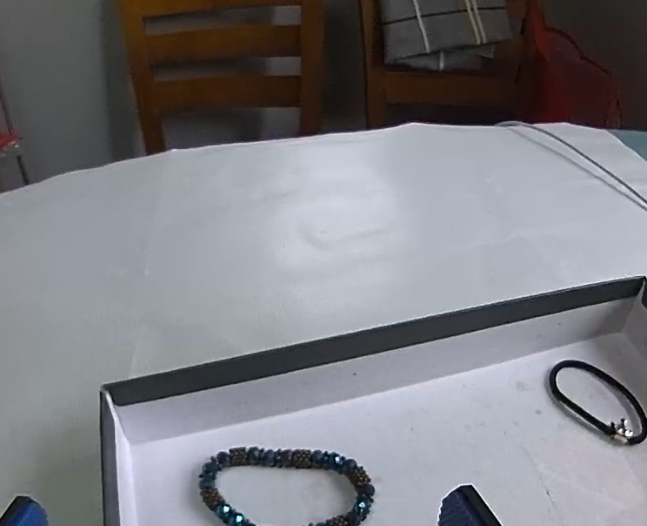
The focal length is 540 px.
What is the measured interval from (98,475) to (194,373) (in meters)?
0.066

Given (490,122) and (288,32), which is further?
(490,122)

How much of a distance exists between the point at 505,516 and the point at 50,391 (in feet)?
0.742

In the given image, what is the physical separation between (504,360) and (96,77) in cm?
108.2

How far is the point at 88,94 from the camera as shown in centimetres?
106.4

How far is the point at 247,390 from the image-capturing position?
219 mm

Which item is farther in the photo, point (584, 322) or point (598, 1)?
point (598, 1)

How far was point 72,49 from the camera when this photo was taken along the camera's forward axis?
0.995m

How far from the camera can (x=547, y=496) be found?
0.660 ft

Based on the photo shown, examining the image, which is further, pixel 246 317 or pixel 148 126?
pixel 148 126

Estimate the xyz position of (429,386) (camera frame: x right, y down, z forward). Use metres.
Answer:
(0.052, 0.058, 0.251)

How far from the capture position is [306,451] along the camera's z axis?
0.695 ft

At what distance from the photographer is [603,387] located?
0.253m

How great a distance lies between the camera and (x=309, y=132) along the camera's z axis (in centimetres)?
112.6

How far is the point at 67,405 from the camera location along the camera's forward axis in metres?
0.237

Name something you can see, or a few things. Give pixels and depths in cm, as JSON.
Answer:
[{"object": "shallow dark grey box", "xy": [377, 338], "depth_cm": 22.9}, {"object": "silver charm", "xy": [623, 429], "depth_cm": 22.5}]

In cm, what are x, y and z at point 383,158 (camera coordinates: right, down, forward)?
(5.3, -9.2, 46.4)

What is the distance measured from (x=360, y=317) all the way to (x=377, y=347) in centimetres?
6.5
